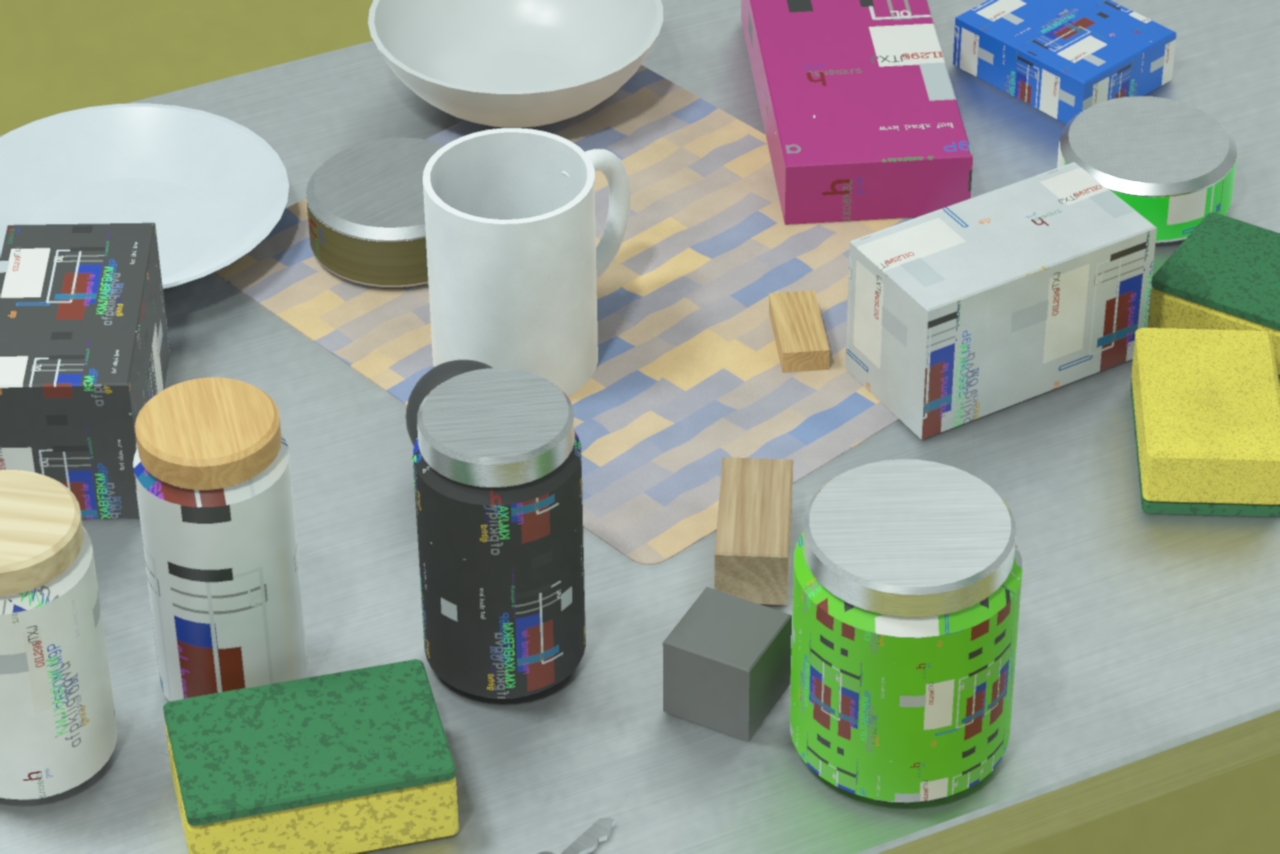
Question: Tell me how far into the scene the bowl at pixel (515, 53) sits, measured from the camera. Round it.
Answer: 1.8m.

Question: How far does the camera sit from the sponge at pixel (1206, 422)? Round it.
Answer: 1.5m.

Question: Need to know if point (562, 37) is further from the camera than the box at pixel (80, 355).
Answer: Yes.

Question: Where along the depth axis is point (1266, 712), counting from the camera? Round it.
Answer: 1.4m.

